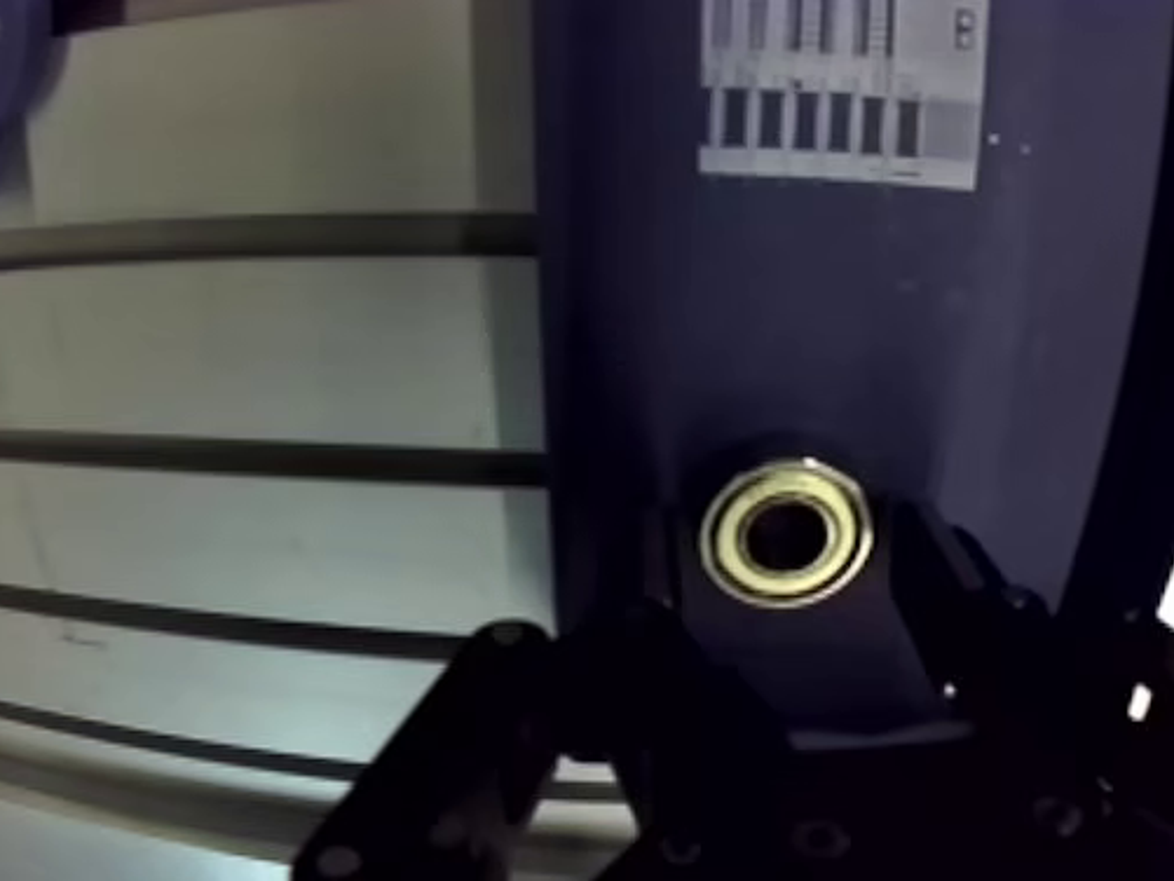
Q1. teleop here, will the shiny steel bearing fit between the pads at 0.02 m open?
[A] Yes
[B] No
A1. [B] No

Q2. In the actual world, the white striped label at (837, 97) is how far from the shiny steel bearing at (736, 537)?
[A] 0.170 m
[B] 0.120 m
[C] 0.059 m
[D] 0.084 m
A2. [D] 0.084 m

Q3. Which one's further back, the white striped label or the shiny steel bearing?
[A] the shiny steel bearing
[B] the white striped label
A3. [A] the shiny steel bearing

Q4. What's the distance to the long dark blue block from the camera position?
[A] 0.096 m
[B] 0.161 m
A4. [B] 0.161 m

